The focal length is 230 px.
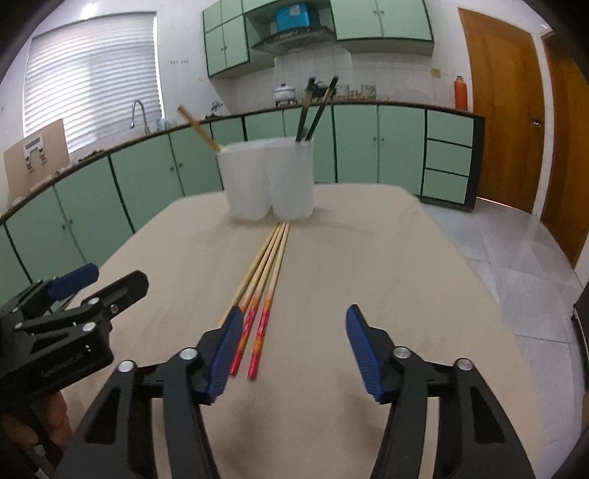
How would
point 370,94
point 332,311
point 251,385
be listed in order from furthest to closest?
point 370,94, point 332,311, point 251,385

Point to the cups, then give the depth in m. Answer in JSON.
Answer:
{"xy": [270, 180], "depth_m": 0.331}

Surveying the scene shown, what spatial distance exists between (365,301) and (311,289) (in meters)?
0.055

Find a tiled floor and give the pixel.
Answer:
[515,258]

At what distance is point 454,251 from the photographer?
0.242 meters

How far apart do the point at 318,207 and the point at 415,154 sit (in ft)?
4.910

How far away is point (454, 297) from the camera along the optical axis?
0.596 feet

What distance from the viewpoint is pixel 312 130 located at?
10.98 inches

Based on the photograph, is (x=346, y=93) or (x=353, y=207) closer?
(x=353, y=207)

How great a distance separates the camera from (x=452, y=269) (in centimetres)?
21.6

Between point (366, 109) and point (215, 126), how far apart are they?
1.287 meters

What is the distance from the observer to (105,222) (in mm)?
1099

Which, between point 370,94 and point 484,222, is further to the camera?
point 370,94

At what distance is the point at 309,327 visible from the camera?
0.602 ft

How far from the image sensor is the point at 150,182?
1.326m

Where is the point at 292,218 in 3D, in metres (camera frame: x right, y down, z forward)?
(-0.004, -0.051, 0.358)

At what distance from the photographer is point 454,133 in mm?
1157

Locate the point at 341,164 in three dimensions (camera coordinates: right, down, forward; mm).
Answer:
(396, -728, 1781)

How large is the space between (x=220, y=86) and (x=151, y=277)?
2877mm
